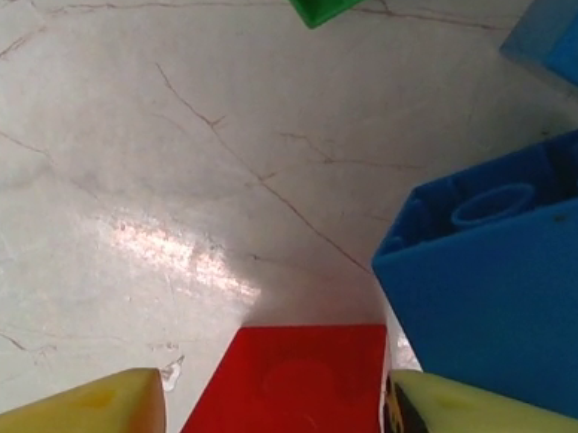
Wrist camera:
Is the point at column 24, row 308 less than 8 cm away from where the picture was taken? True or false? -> False
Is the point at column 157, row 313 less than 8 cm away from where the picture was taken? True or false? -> False
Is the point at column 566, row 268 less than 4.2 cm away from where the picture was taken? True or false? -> False
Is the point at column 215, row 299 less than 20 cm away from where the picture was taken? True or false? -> True
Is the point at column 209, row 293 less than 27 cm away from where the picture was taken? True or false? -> True
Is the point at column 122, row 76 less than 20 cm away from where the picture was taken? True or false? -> True
